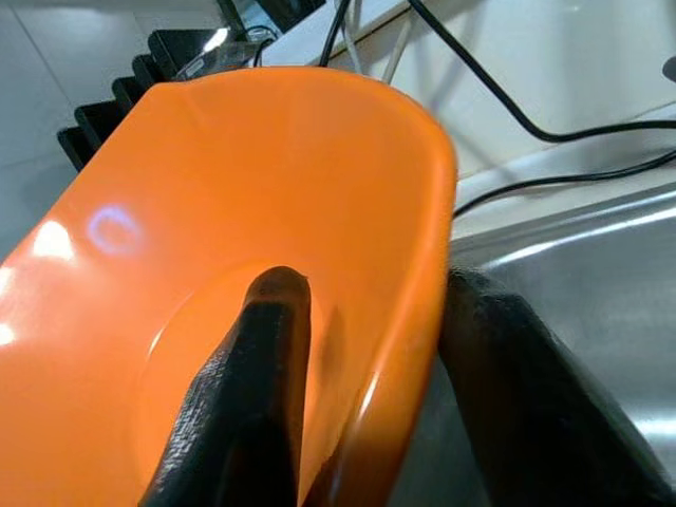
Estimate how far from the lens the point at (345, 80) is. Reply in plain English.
Around 4.9 inches.
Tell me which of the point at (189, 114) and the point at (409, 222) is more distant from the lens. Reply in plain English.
I'd go with the point at (189, 114).
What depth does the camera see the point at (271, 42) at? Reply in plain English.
Maybe 17.0 inches.
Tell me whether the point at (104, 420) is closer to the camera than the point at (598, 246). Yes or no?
Yes
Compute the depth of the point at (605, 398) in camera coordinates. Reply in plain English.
Its depth is about 2.4 inches.
